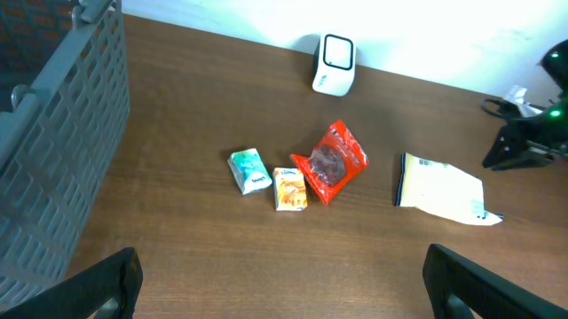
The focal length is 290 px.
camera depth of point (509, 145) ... 0.469 m
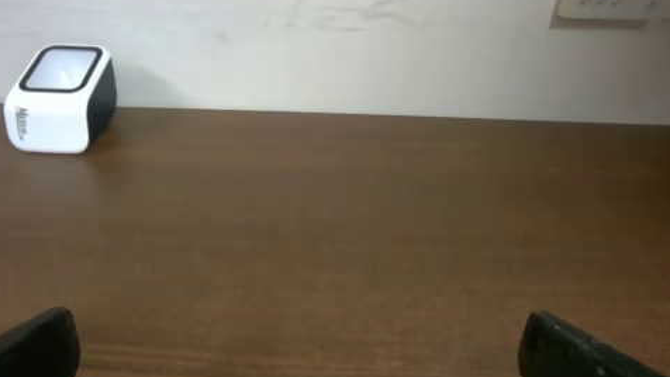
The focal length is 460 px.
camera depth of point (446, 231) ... 0.418 m
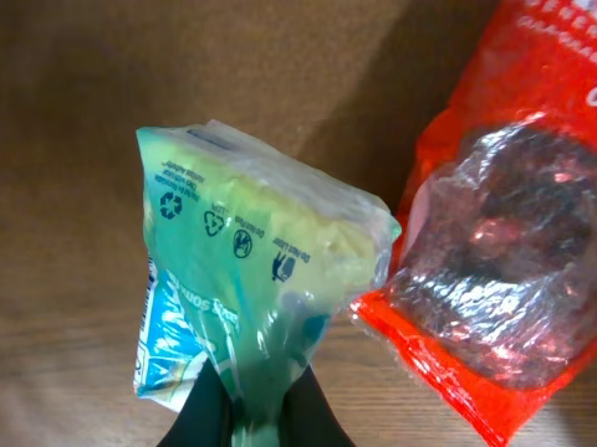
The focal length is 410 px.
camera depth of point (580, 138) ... 0.128 m
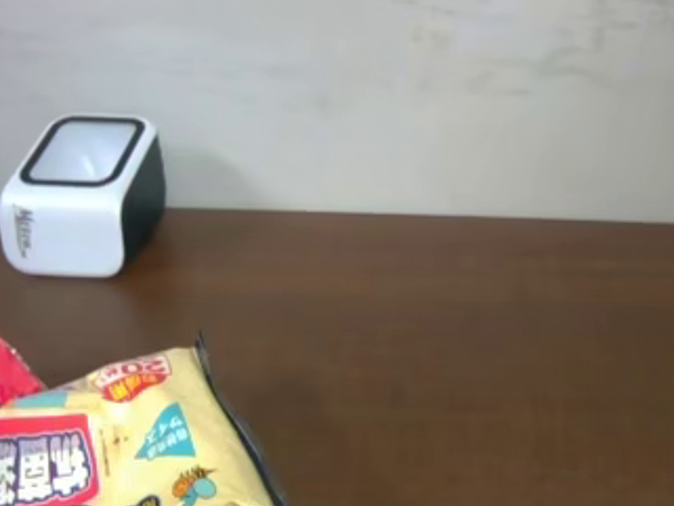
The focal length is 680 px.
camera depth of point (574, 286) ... 0.498 m
